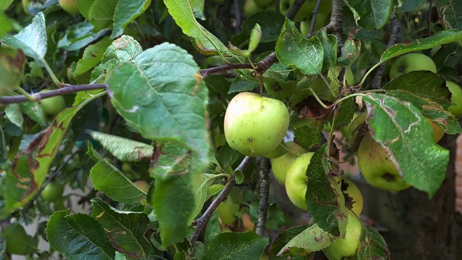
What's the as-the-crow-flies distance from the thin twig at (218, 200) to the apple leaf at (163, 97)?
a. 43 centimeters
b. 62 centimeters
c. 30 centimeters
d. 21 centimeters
d. 21 centimeters

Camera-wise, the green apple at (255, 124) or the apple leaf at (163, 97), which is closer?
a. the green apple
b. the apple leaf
b. the apple leaf

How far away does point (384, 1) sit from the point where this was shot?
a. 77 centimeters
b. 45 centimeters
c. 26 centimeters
b. 45 centimeters

